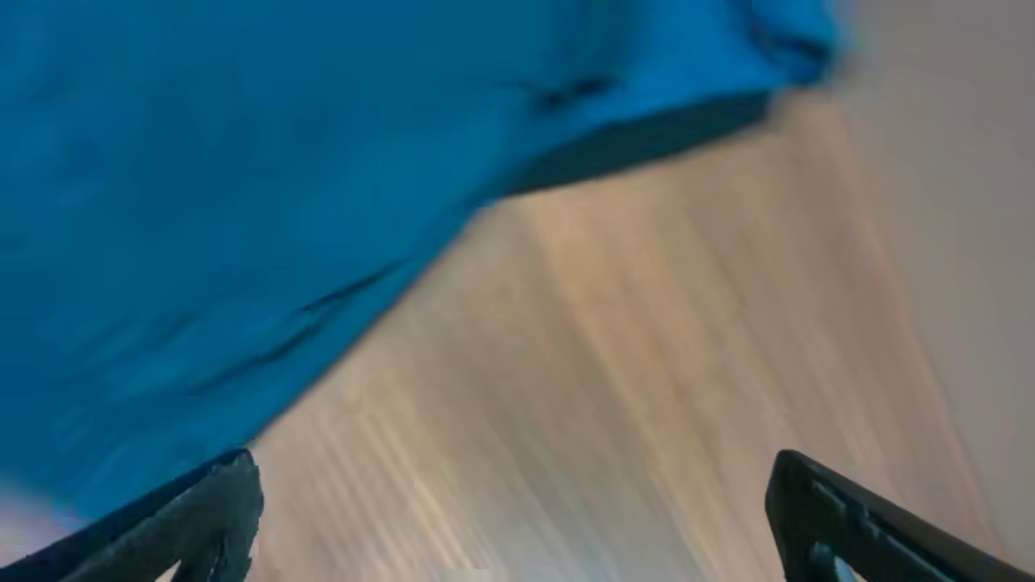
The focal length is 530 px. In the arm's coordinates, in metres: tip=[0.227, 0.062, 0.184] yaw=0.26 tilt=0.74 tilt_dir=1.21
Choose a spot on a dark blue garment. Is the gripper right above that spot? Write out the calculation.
Dark blue garment: at (261, 146)
Where the gripper would land: (331, 397)
Error right in the image ≈ -0.042 m
Error up in the image ≈ 0.118 m
Image right, in the arm's axes = (cos(yaw), sin(yaw)) = (cos(0.26), sin(0.26)) = (0.966, 0.257)
Image up, in the arm's axes = (-sin(yaw), cos(yaw)) = (-0.257, 0.966)
Move = error right × image right + error up × image up = -0.042 × (0.966, 0.257) + 0.118 × (-0.257, 0.966) = (-0.071, 0.103) m
Target = tip + move = (0.227, 0.062) + (-0.071, 0.103) = (0.156, 0.165) m
Distance to move = √((-0.071)² + 0.103²) = 0.125 m
Lined up (within 0.02 m)? 0.125 ≥ 0.02, so no
